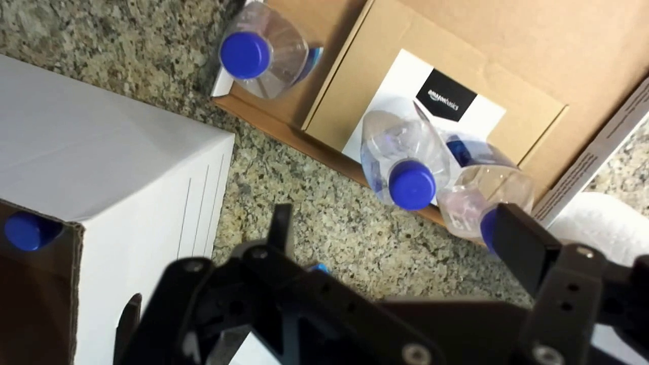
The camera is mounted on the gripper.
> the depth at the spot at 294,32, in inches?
Its depth is about 11.2in.
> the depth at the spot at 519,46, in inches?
Its depth is about 15.3in.
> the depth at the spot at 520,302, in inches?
Its depth is about 20.1in.
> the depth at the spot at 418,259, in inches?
Its depth is about 19.7in.
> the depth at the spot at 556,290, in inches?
Its depth is about 3.6in.
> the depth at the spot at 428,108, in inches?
Its depth is about 15.7in.
